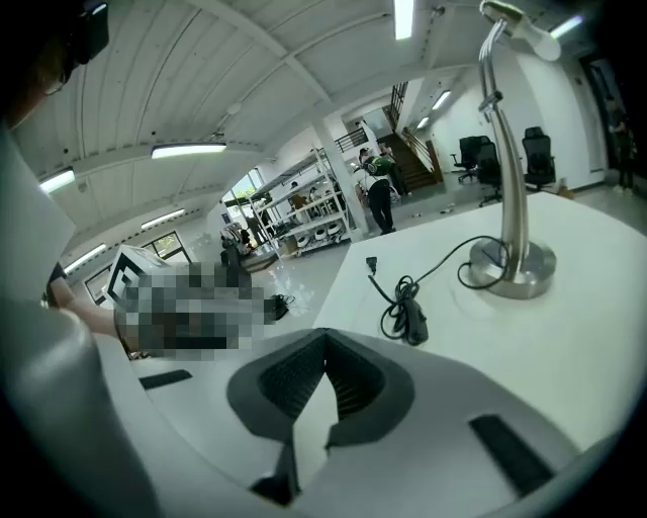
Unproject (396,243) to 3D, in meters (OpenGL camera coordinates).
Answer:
(0.209, 0.033, -0.418)

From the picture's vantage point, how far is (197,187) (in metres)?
3.06

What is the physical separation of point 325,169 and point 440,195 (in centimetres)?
234.2

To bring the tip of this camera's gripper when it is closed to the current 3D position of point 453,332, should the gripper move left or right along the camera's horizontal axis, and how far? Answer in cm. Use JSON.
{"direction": "right", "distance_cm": 16.3}

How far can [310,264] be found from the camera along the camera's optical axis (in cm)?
286.3

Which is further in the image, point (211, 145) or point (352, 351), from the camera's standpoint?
point (211, 145)

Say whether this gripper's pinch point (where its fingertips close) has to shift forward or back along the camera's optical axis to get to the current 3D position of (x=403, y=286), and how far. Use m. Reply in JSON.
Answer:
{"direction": "forward", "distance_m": 0.124}

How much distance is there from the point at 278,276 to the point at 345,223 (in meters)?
1.69

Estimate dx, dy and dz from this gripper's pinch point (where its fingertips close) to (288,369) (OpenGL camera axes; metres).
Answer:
(-0.012, -0.006, 0.040)

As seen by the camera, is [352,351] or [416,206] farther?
[416,206]

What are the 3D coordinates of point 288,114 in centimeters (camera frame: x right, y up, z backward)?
(-69.6, 270.1, -230.0)

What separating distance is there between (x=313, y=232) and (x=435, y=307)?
3.35 m

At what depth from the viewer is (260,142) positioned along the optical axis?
9.385 ft

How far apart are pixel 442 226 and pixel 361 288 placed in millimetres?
314

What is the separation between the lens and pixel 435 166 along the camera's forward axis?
10.904 feet

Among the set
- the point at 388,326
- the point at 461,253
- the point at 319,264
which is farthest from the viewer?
the point at 319,264

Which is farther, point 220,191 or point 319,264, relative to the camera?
point 220,191

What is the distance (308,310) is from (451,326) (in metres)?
1.70

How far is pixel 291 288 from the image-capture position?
2325mm

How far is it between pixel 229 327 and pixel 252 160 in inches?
168.43

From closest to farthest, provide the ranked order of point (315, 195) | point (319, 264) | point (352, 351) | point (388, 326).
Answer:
point (352, 351), point (388, 326), point (319, 264), point (315, 195)

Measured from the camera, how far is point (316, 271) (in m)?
2.49

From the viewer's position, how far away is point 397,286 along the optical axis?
0.23 meters

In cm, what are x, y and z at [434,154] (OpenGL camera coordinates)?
(301.4, 276.3, -322.1)

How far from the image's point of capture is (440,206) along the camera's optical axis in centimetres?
254.3

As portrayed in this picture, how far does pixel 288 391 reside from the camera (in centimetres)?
6.5

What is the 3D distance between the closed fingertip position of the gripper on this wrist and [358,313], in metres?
0.17
